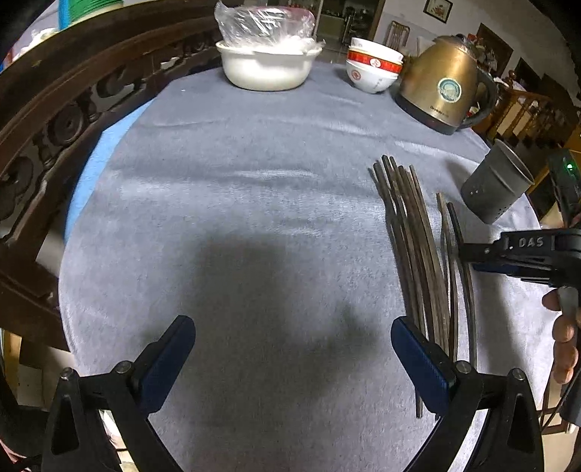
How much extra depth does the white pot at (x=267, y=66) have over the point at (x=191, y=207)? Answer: About 10.2 cm further away.
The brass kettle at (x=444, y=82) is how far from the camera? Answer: About 28.0 cm.
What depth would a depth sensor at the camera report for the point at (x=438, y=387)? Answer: Approximately 5.3 cm.
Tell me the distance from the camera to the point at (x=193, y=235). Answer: Maybe 16.8 cm.
